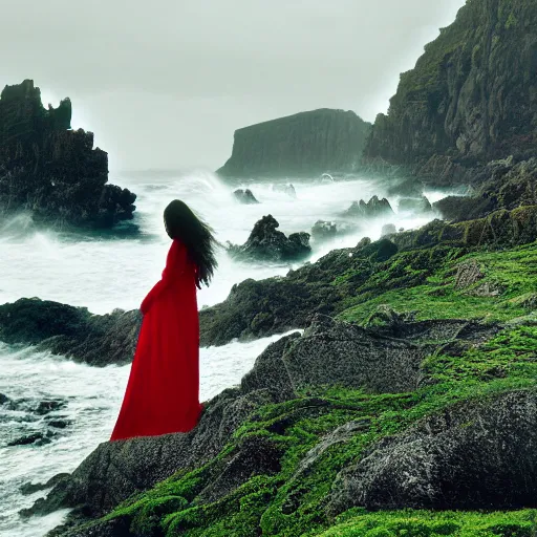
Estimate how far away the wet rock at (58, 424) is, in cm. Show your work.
Endpoints: (47, 422), (70, 424)
Physical size ≈ 32.4 cm
Size in pixels = sqrt((70 - 47)^2 + (424 - 422)^2) = 23 px
Focal length ≈ 590 px
Distance = focal length * physical size / size in pixels = 590 * 32.4 / 23 = 831.1 cm
